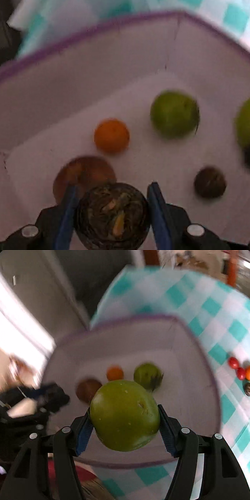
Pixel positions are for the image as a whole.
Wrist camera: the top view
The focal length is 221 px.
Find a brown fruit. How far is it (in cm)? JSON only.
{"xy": [79, 176], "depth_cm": 20.0}
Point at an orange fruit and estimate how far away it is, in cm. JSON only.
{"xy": [111, 136], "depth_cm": 25.0}
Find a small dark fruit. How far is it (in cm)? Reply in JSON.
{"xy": [210, 183], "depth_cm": 23.8}
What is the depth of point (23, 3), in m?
0.25
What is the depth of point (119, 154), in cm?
27.6
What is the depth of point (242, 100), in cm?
26.9
